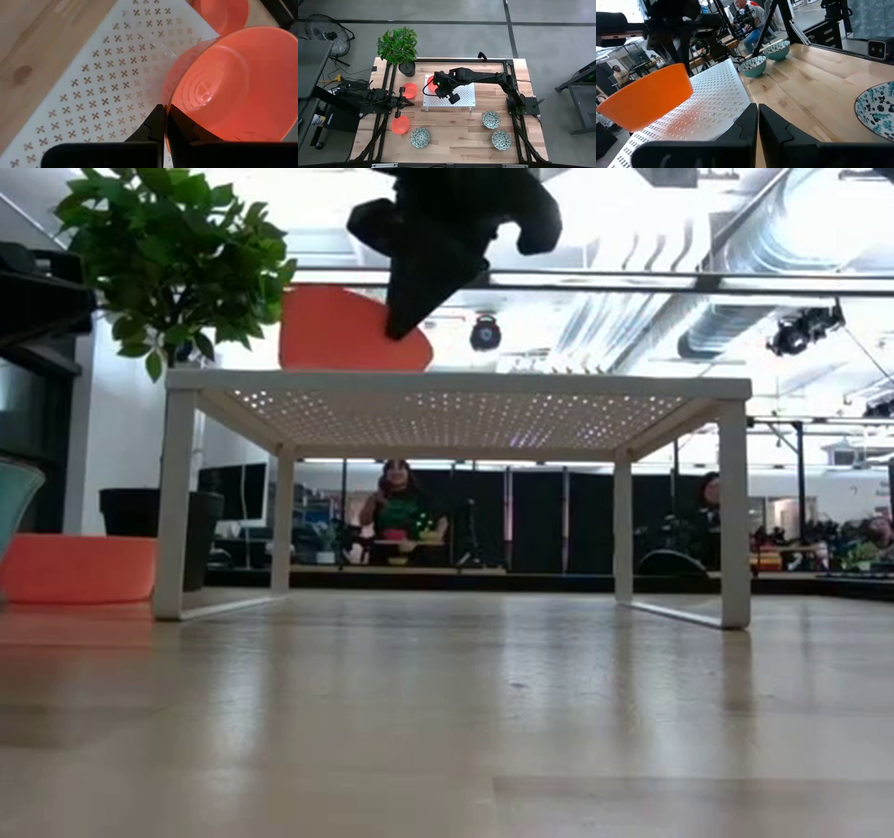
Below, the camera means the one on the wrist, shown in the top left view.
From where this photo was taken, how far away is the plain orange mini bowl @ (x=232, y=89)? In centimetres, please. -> Approx. 15.2cm
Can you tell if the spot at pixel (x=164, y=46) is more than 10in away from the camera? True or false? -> False
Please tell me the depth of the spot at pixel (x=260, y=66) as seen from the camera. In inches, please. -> Approx. 5.3in
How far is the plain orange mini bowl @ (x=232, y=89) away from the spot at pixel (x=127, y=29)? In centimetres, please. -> Approx. 12.3cm
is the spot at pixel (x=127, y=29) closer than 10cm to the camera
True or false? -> False
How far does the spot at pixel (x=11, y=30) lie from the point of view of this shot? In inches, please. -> Approx. 9.0in
